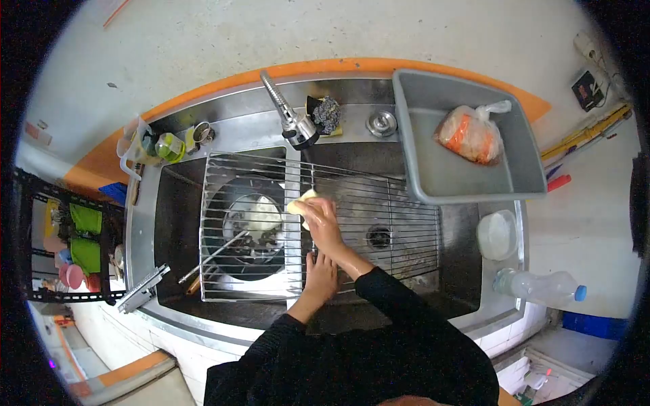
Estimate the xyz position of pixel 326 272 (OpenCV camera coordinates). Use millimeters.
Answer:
(-8, 160, 471)

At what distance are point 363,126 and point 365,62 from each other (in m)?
0.186

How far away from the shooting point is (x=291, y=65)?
1.437 feet

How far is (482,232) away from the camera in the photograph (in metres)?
0.465

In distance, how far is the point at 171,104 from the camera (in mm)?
451

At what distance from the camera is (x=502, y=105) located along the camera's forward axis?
0.427 m

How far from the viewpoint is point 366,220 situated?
32.17 inches

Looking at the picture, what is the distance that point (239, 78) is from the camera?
453mm

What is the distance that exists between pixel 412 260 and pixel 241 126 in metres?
0.791

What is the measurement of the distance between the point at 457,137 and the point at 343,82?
35.9cm

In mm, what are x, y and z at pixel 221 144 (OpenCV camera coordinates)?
(-342, -190, 578)

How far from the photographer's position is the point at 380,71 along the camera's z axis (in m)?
0.461

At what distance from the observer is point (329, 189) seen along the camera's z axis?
83.0 centimetres

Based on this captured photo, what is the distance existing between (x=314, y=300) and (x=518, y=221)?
67.1cm

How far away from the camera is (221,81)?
0.447 meters

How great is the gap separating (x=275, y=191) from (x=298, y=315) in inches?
21.00

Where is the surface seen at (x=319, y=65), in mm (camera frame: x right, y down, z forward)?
(-26, -356, 447)

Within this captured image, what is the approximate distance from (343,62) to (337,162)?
0.406 metres
